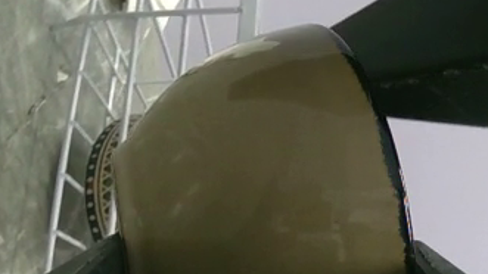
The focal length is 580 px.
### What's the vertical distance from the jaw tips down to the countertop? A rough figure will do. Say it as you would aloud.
One hundred twenty-seven millimetres

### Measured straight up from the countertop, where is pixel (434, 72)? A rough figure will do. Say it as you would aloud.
One hundred sixty-six millimetres

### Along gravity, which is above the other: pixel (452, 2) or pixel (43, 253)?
Pixel (452, 2)

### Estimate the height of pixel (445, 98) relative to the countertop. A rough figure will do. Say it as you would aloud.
One hundred seventy millimetres

